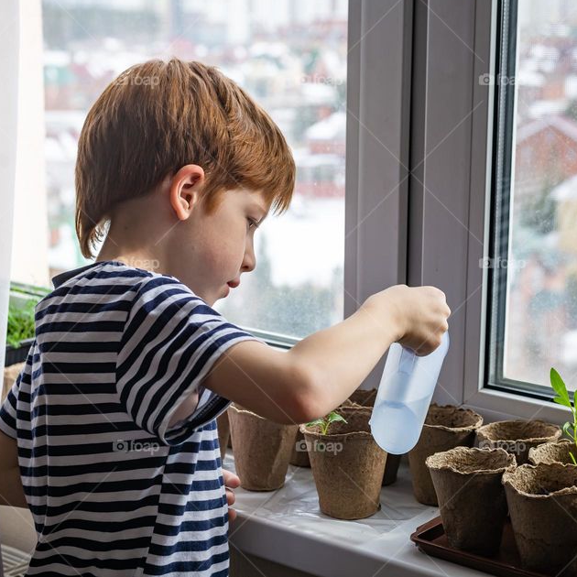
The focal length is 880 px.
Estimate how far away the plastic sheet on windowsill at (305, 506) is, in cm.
112.9
